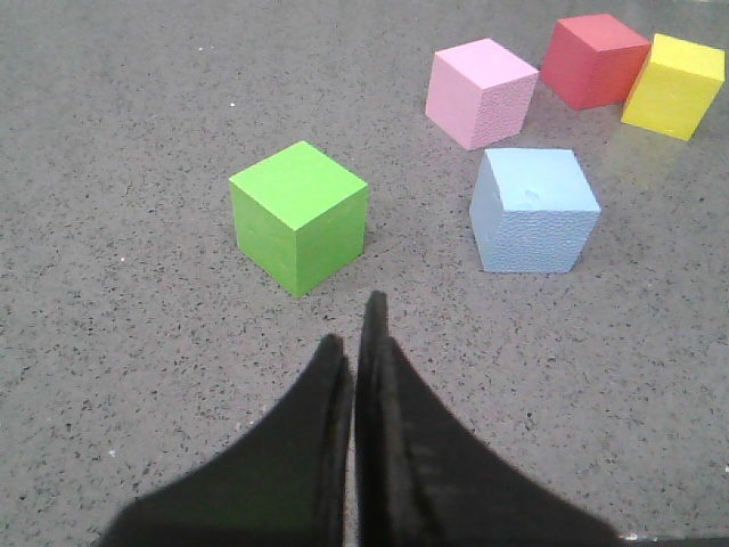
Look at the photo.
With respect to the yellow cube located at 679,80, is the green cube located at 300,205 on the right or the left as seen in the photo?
left
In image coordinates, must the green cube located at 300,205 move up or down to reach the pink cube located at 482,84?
up
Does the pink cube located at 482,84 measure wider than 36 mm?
yes
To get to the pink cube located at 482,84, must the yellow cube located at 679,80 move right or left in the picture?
left
